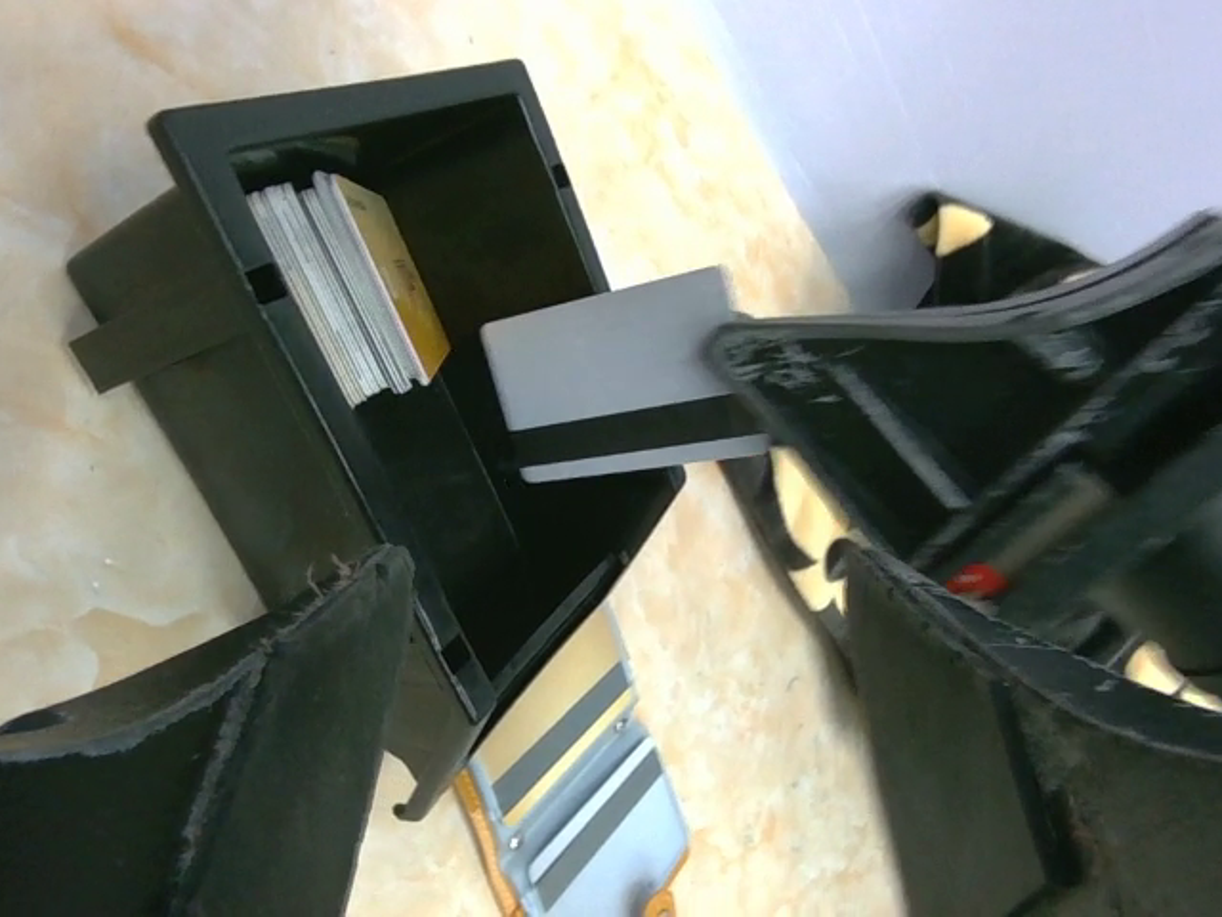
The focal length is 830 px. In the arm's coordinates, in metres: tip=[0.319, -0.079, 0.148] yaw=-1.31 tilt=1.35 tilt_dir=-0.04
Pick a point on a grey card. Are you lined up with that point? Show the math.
Grey card: at (611, 831)
Going straight down, the gripper lands at: (233, 624)
Gap right in the image ~ 0.165 m
Gap up in the image ~ -0.064 m
Image right, in the arm's axes = (cos(yaw), sin(yaw)) = (cos(-1.31), sin(-1.31)) = (0.258, -0.966)
Image up, in the arm's axes = (-sin(yaw), cos(yaw)) = (0.966, 0.258)
Move = gap right * image right + gap up * image up = 0.165 * (0.258, -0.966) + (-0.064) * (0.966, 0.258) = (-0.019, -0.176) m
Target = tip + move = (0.319, -0.079) + (-0.019, -0.176) = (0.300, -0.255) m
Distance to move = sqrt((-0.019)**2 + (-0.176)**2) = 0.177 m
Lined up (within 0.02 m)? 0.177 >= 0.02, so no
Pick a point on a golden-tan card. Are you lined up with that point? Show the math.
Golden-tan card: at (556, 717)
Going straight down, the gripper lands at: (233, 624)
Gap right in the image ~ 0.128 m
Gap up in the image ~ -0.022 m
Image right, in the arm's axes = (cos(yaw), sin(yaw)) = (cos(-1.31), sin(-1.31)) = (0.258, -0.966)
Image up, in the arm's axes = (-sin(yaw), cos(yaw)) = (0.966, 0.258)
Move = gap right * image right + gap up * image up = 0.128 * (0.258, -0.966) + (-0.022) * (0.966, 0.258) = (0.012, -0.129) m
Target = tip + move = (0.319, -0.079) + (0.012, -0.129) = (0.331, -0.208) m
Distance to move = sqrt(0.012**2 + (-0.129)**2) = 0.130 m
Lined up (within 0.02 m)? 0.130 >= 0.02, so no
